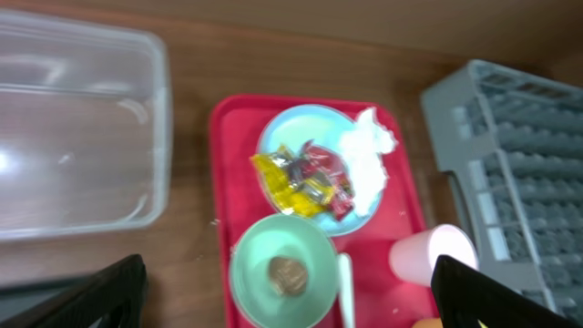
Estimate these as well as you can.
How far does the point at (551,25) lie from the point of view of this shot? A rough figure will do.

61 cm.

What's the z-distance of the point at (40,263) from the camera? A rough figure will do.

Depth: 27 cm.

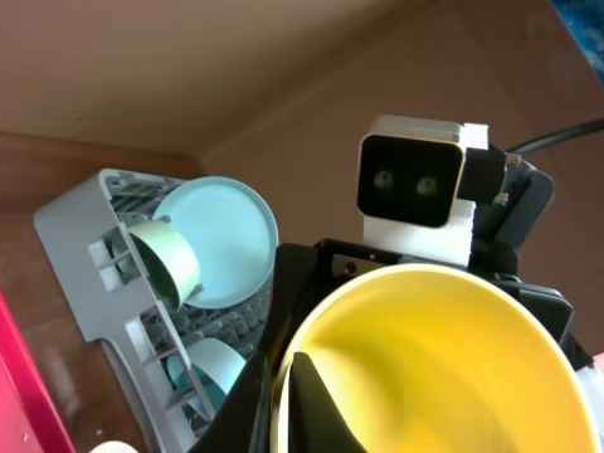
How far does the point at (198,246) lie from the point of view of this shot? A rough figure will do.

58 cm.

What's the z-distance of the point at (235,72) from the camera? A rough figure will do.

Depth: 67 cm.

